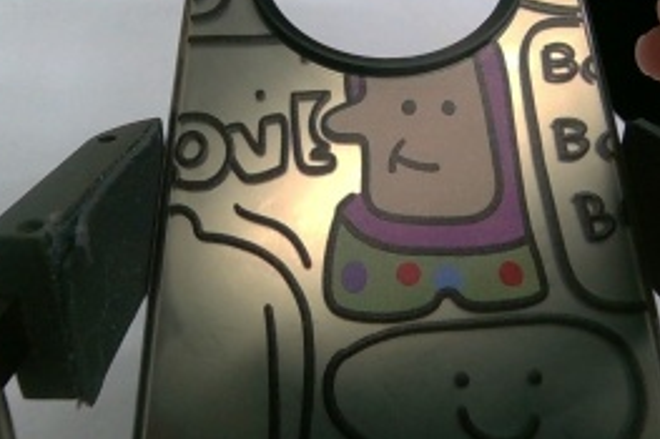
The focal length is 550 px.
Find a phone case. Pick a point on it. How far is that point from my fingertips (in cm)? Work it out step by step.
Where the fingertips would meet: at (382, 152), depth ≈ 11.2 cm
Phone case: at (402, 299), depth ≈ 7.4 cm
Ahead = object depth − fingertip depth = 7.4 − 11.2 = -3.8 cm
Right of the fingertips ≈ 0.0 cm
Down from the fingertips ≈ 1.9 cm
Total distance = √(ahead² + right² + down²) = √((-3.8)² + 0.0² + 1.9²) = 4.2 cm
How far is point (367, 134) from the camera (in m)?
0.084
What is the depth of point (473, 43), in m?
0.091
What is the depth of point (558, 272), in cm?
7.5
